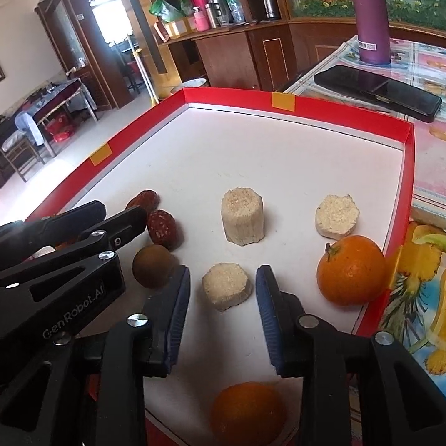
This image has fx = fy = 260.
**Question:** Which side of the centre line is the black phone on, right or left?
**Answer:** right

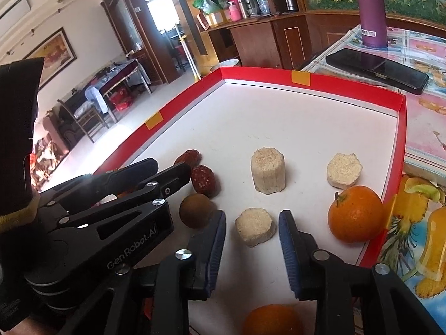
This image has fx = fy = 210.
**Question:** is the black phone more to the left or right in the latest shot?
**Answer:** right

